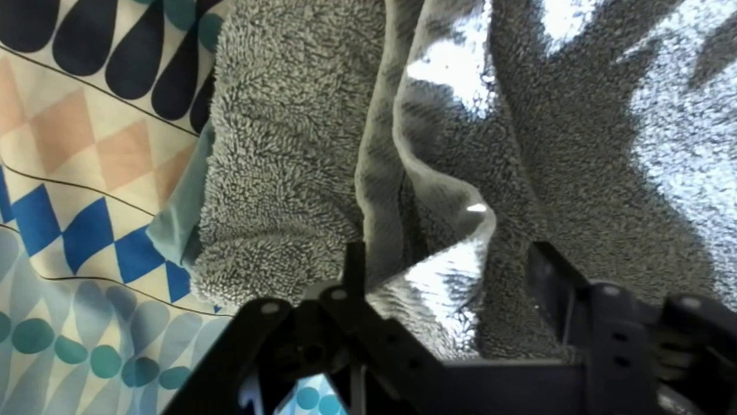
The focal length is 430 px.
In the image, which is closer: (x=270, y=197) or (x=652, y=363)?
(x=652, y=363)

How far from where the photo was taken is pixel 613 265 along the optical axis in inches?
8.15

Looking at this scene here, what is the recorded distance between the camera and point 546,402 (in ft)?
0.277

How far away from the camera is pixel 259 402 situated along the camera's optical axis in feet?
0.308

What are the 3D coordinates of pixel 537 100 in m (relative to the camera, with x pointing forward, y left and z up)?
(0.186, -0.073, 0.046)

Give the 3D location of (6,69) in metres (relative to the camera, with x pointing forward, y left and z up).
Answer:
(0.163, 0.136, 0.052)

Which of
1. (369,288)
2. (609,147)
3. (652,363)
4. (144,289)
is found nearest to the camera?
(652,363)

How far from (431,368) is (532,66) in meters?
0.145

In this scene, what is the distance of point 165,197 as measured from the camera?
0.200m

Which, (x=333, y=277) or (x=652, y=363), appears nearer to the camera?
(x=652, y=363)

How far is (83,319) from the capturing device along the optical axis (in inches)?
8.51

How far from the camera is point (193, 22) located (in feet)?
0.600

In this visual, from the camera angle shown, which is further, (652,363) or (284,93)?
(284,93)

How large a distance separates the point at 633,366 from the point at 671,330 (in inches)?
1.48

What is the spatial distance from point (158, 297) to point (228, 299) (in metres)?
0.069

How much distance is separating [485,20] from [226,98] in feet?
0.349

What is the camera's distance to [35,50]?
16.3 centimetres

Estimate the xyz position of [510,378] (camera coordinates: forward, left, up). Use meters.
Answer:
(0.091, -0.030, -0.036)

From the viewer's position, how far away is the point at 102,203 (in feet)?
0.642

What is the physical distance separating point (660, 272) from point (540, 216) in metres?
0.073

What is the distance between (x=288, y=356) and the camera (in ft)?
0.367

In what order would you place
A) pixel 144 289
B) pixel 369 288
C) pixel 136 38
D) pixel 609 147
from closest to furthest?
pixel 369 288
pixel 136 38
pixel 609 147
pixel 144 289
